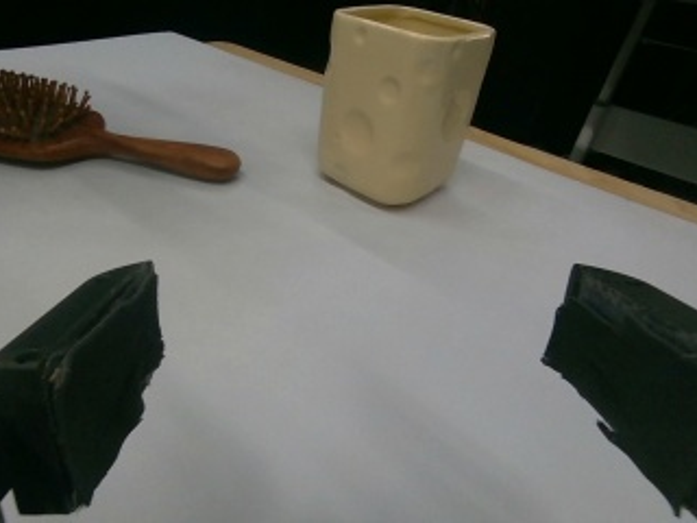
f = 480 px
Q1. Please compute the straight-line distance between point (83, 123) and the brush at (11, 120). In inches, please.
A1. 1.7 in

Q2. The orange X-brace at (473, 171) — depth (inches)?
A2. I don't see any orange X-brace in this image.

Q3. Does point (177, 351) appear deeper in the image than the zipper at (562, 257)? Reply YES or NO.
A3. This photo doesn't show any zipper.

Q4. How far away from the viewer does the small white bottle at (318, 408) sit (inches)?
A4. No small white bottle in view, so I can't say.

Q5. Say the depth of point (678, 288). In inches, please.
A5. 11.8 in

